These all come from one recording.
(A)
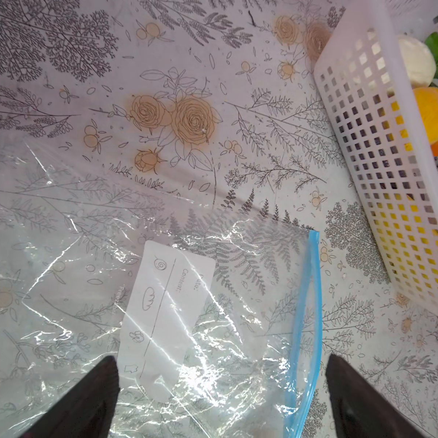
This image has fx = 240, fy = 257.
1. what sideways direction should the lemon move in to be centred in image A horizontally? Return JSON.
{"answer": "left"}
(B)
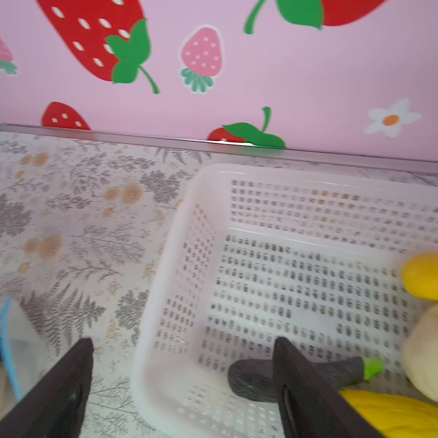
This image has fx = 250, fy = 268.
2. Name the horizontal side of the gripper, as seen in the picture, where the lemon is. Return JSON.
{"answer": "right"}
